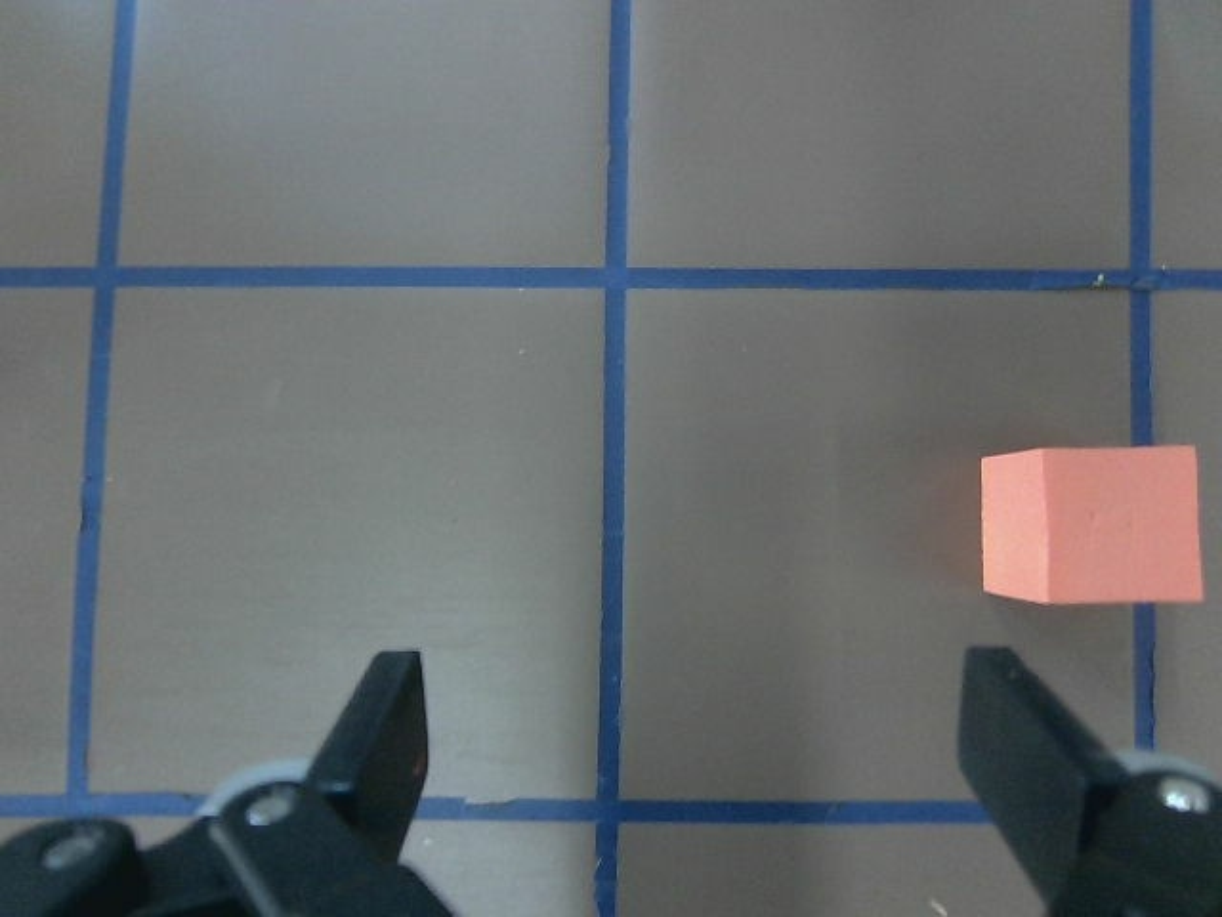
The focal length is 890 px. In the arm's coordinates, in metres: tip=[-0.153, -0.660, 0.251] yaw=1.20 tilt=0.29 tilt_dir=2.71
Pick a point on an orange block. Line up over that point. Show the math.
Orange block: pixel (1079, 524)
Spot straight below the gripper: (657, 587)
Error right in the image ~ 0.162 m
Error up in the image ~ 0.025 m
Image right, in the arm's axes = (cos(yaw), sin(yaw)) = (cos(1.20), sin(1.20)) = (0.362, 0.932)
Image up, in the arm's axes = (-sin(yaw), cos(yaw)) = (-0.932, 0.362)
Move = error right * image right + error up * image up = 0.162 * (0.362, 0.932) + 0.025 * (-0.932, 0.362) = (0.035, 0.160) m
New position = tip + move = (-0.153, -0.660) + (0.035, 0.160) = (-0.118, -0.500) m
Length of the move = sqrt(0.035**2 + 0.160**2) = 0.164 m
Lined up before the move (within 0.02 m)? 0.164 >= 0.02, so no
